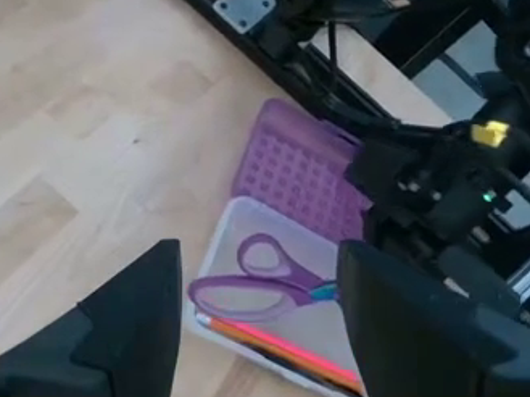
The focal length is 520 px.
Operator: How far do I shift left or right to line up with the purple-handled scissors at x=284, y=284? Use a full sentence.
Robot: The side-to-side move that centers the gripper on the purple-handled scissors at x=284, y=284 is 52 millimeters right.
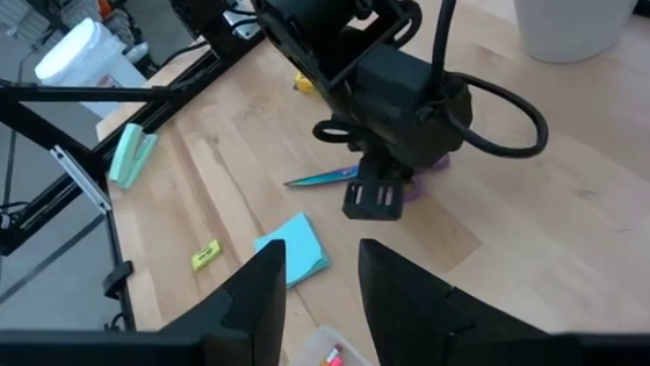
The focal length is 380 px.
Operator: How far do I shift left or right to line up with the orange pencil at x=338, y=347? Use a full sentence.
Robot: The side-to-side move that centers the gripper on the orange pencil at x=338, y=347 is 43 millimeters right.
